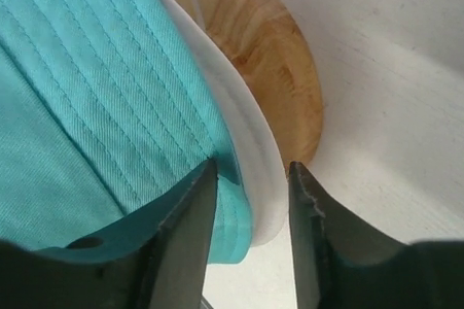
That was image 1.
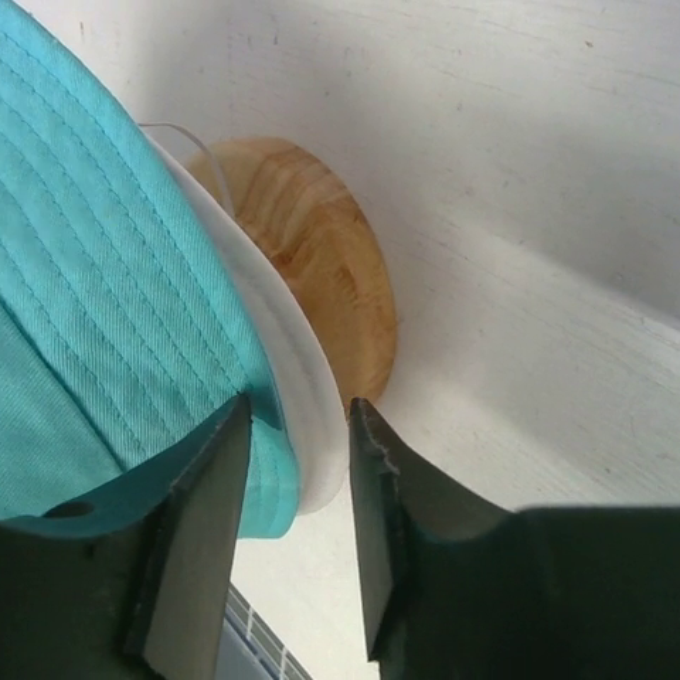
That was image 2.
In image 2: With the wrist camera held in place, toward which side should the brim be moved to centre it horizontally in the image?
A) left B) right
B) right
